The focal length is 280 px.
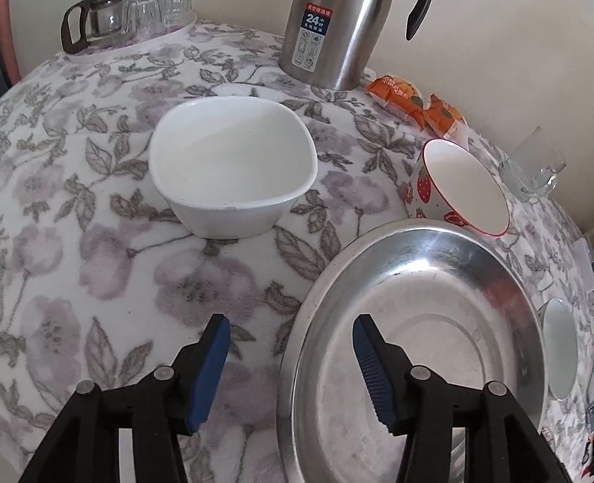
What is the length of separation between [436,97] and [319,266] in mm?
366

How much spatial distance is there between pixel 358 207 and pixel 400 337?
0.411 ft

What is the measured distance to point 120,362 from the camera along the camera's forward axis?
14.4cm

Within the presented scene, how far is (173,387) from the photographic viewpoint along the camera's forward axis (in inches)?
2.61

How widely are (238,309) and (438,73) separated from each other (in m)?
0.522

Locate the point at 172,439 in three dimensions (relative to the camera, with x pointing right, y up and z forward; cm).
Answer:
(-3.0, -4.8, 5.0)

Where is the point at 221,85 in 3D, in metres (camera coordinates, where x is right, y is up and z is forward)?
(-0.091, 0.194, 0.295)

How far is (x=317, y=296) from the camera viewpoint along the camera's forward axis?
138mm

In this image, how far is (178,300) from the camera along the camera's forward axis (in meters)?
0.175

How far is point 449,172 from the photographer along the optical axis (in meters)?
0.269

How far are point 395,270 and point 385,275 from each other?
0.033 feet

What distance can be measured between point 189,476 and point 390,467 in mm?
130

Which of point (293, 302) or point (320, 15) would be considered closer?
point (293, 302)

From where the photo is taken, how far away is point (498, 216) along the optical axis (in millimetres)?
225

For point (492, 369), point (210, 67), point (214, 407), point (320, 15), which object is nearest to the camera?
point (214, 407)

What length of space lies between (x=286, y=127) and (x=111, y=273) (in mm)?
173

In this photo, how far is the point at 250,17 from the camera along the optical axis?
416 mm

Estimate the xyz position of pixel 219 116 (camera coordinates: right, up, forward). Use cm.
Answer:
(-6.2, 10.2, 20.2)

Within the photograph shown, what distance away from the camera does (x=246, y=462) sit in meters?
0.133

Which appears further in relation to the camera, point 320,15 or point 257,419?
point 320,15

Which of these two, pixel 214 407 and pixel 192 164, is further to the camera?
pixel 192 164

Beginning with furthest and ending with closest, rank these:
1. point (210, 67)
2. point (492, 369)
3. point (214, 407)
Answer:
1. point (210, 67)
2. point (492, 369)
3. point (214, 407)

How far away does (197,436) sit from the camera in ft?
0.444
